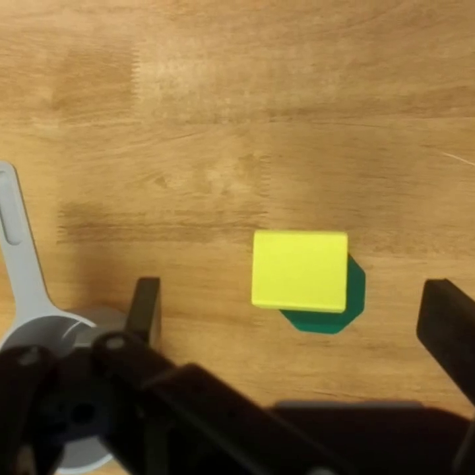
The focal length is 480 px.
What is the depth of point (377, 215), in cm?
27.2
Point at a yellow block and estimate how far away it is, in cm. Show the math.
Position in the image: (300, 258)
Opposite edges: (252, 268), (346, 272)
Size in the image = √((346 − 252)² + (272 − 268)²) = 94 px
Real size ≈ 3.4 cm
Distance from the camera = focal length × real size ÷ size in the image = 480 × 3.4 ÷ 94 = 17.4 cm
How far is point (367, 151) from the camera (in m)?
0.272
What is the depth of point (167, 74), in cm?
29.6
